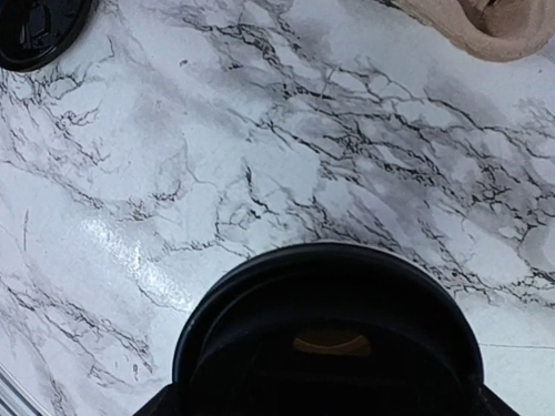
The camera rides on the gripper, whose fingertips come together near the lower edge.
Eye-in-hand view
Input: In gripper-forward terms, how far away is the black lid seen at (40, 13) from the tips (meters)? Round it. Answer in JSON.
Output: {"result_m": 0.18}
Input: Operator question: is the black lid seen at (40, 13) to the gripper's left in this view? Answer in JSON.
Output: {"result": true}
